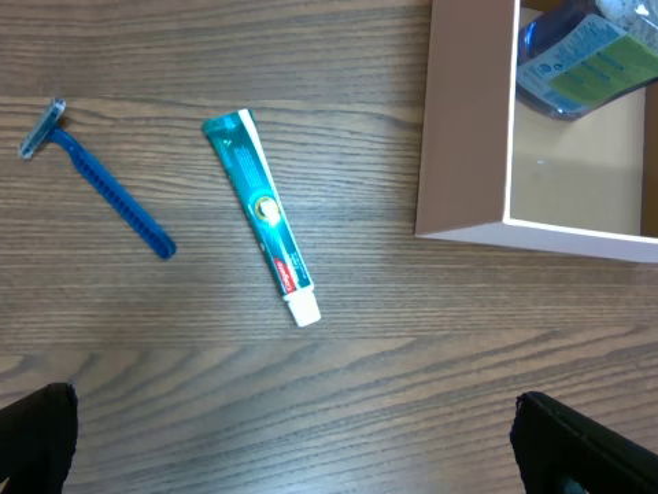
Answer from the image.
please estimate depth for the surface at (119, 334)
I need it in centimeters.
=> approx. 26.9 cm
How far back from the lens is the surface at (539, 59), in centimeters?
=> approx. 30.2 cm
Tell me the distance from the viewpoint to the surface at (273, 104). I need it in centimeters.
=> approx. 29.9 cm
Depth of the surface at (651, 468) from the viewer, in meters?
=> approx. 0.066 m
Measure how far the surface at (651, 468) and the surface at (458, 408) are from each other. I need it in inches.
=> approx. 10.5 in
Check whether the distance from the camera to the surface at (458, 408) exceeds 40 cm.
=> no
